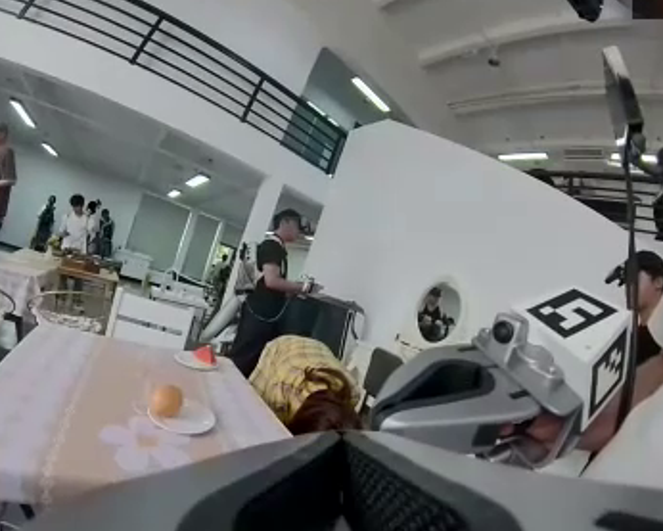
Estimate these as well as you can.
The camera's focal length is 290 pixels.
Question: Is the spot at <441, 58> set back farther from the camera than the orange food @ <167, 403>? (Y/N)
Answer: Y.

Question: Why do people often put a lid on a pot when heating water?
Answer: A lid keeps heat in, so the water boils sooner and uses less energy.

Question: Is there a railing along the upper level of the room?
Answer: Yes, a black one.

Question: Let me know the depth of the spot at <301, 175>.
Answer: Around 417 centimetres.

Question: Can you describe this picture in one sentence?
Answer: A gripper camera looks across a bright, high-ceilinged room with a cloth-covered table holding two small plates and food-like items, while several people stand or bend nearby.

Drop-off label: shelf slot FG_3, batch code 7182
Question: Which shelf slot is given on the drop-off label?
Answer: FG_3

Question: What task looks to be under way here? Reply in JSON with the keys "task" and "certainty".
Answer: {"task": "using hand-held grippers near a table set with plates and food-like items, perhaps to move them", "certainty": "low"}

